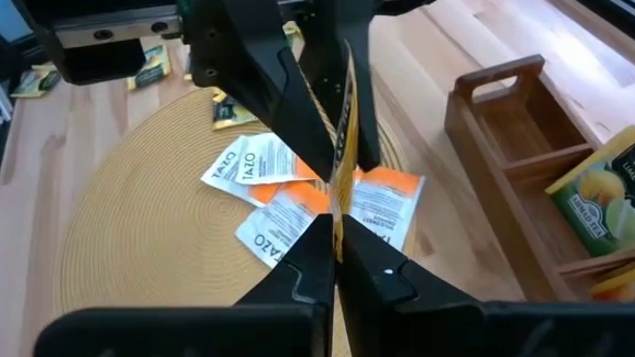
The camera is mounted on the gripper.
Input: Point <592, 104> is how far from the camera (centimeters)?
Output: About 32.9cm from the camera.
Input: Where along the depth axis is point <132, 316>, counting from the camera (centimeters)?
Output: 3.4cm or so.
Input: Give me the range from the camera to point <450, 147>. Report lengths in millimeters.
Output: Roughly 337mm from the viewpoint.
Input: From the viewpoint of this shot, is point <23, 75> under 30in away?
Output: Yes.
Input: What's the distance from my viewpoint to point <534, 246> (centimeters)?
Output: It's 23.7cm away.
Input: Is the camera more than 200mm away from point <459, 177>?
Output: Yes.
